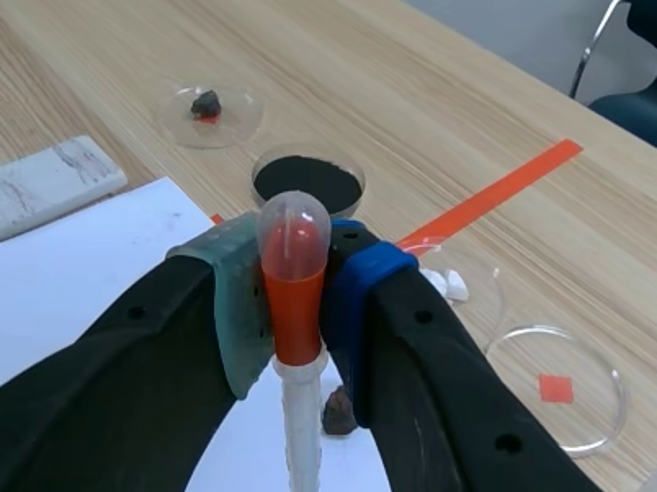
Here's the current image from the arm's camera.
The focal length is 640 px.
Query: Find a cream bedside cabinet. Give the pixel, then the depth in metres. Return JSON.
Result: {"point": null, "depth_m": null}
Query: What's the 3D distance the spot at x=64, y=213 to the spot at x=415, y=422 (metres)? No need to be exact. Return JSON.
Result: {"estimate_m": 0.45}
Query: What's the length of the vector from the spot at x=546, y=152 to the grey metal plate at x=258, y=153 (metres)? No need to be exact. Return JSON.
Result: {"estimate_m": null}
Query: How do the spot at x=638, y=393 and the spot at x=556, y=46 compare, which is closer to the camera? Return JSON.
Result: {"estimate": "spot at x=638, y=393"}
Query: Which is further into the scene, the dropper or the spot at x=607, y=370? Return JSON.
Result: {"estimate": "spot at x=607, y=370"}
